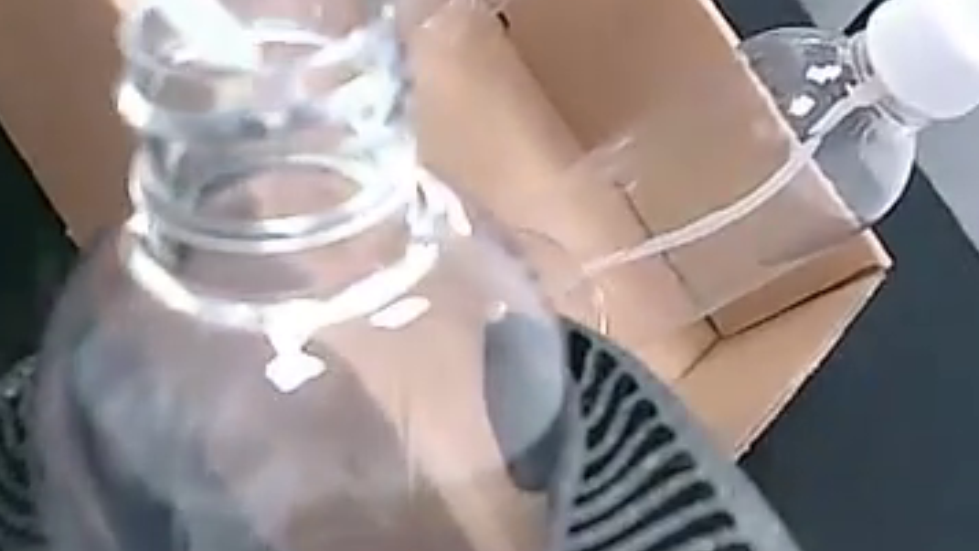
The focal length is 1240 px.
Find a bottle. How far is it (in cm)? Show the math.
Position in the image: (802, 146)
Edges: (811, 27), (904, 185)
Size in pixels = sqrt((904 - 811)**2 + (185 - 27)**2) = 183 px
True size ~ 3.4 cm
Depth = focal length * true size / size in pixels = 1240 * 3.4 / 183 = 23.0 cm
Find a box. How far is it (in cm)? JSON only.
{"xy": [612, 23], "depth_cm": 31.0}
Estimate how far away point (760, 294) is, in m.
0.307
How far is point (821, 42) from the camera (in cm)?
23.5
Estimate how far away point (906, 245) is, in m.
0.400
